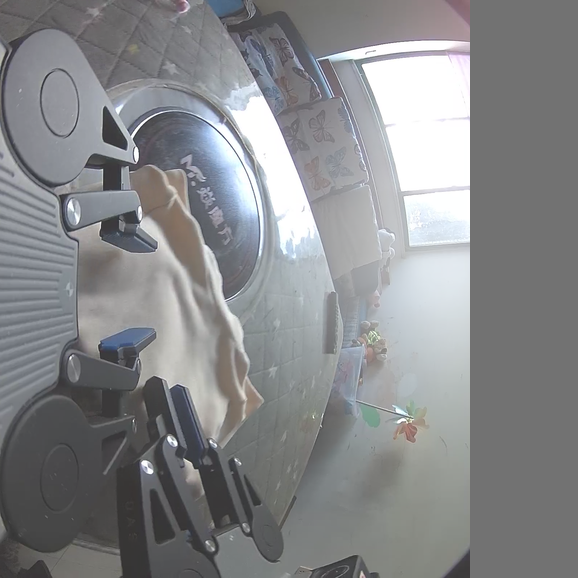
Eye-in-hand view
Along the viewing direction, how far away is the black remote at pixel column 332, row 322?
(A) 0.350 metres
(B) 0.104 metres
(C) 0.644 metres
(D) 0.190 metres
C
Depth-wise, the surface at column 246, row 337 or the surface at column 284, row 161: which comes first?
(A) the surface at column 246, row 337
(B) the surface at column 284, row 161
A
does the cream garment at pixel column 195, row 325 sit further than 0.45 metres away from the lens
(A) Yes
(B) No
B
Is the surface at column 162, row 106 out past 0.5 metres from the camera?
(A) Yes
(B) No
B
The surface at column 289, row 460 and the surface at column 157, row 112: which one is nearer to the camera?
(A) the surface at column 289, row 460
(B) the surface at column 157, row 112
B
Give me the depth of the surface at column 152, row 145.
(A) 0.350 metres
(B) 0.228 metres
B
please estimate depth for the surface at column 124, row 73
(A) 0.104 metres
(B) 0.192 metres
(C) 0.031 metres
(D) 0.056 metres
B
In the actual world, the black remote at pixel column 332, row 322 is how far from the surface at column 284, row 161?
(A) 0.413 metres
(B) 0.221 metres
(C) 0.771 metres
A
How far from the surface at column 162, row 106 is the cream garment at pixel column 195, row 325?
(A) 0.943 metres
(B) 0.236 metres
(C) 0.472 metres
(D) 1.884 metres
B
